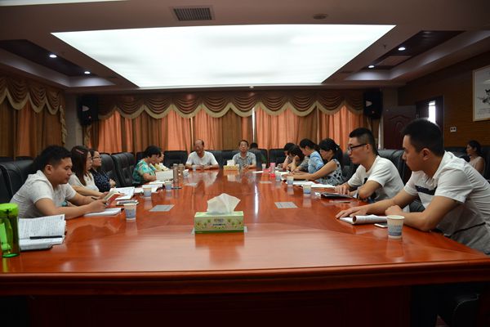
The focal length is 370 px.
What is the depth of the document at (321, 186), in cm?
360.0
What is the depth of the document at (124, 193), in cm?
292.7
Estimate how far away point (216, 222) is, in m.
1.66
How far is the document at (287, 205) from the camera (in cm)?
238.8
